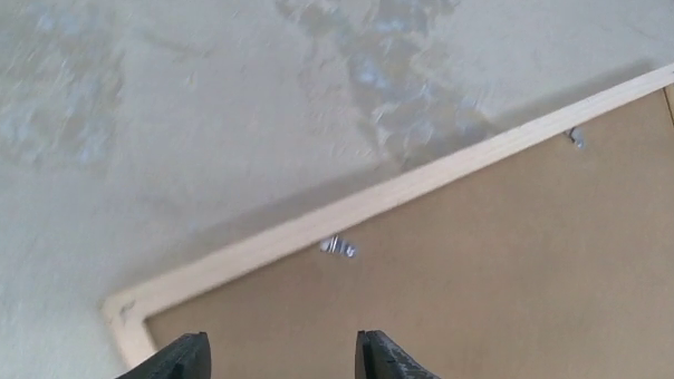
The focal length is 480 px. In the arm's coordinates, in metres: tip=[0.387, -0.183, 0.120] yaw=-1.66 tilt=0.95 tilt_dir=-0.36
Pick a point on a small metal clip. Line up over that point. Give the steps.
Small metal clip: at (336, 245)
Going straight down, the gripper lands at: (222, 322)
Offset right in the picture: about 0.062 m
Offset up in the picture: about 0.042 m
Picture right, in the arm's axes = (cos(yaw), sin(yaw)) = (cos(-1.66), sin(-1.66)) = (-0.089, -0.996)
Picture up, in the arm's axes = (-sin(yaw), cos(yaw)) = (0.996, -0.089)
Move = offset right * picture right + offset up * picture up = 0.062 * (-0.089, -0.996) + 0.042 * (0.996, -0.089) = (0.036, -0.065) m
Target = tip + move = (0.387, -0.183) + (0.036, -0.065) = (0.423, -0.248) m
Length of the move = sqrt(0.036^2 + (-0.065)^2) = 0.074 m
Lined up before moving (within 0.02 m)? 0.074 >= 0.02, so no
